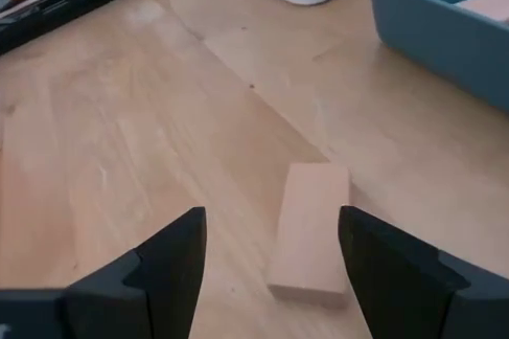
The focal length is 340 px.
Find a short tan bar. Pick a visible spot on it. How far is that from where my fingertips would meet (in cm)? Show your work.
Where the fingertips would meet: at (270, 218), depth ≈ 10.9 cm
Short tan bar: at (311, 231), depth ≈ 14.2 cm
Ahead = object depth − fingertip depth = 14.2 − 10.9 = 3.3 cm
Right of the fingertips ≈ 2.1 cm
Down from the fingertips ≈ 1.1 cm
Total distance = √(ahead² + right² + down²) = √(3.3² + 2.1² + 1.1²) = 4.1 cm
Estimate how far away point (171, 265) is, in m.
0.07
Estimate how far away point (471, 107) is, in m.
0.17
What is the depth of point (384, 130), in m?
0.18
